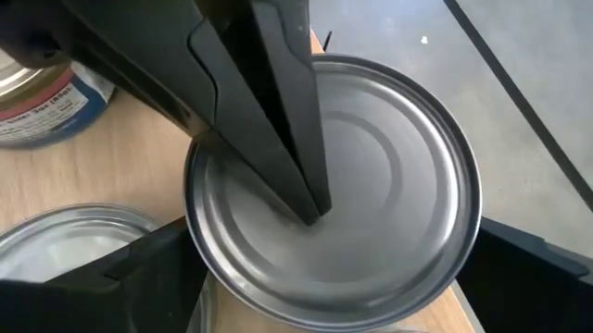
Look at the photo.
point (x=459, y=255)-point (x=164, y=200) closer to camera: point (x=459, y=255)
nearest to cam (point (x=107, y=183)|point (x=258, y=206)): point (x=258, y=206)
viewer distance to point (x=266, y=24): 7.3 centimeters
